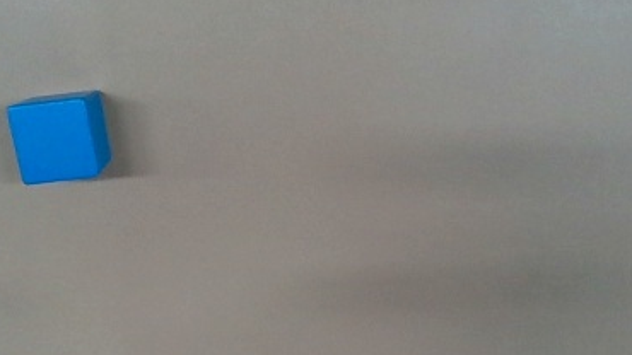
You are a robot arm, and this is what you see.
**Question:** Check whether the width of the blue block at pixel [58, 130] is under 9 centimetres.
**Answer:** Yes

